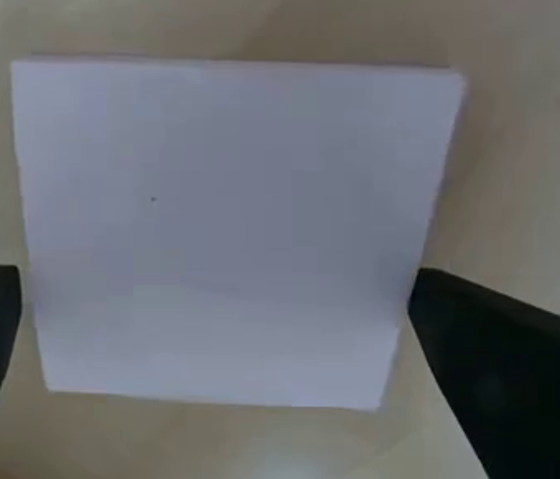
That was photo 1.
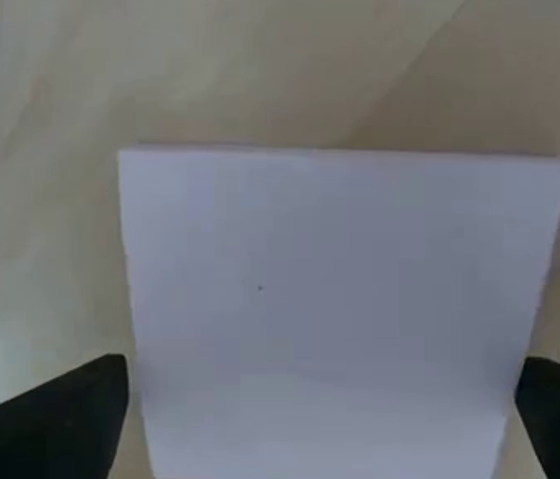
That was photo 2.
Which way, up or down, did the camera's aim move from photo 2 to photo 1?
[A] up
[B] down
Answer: B
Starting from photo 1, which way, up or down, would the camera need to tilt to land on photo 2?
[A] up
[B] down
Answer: A
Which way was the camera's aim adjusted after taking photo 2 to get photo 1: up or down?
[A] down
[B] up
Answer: A
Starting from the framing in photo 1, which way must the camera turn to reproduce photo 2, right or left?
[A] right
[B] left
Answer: B
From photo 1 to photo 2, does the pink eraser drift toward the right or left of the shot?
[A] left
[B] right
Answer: B
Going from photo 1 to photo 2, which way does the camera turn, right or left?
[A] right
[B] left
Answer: B
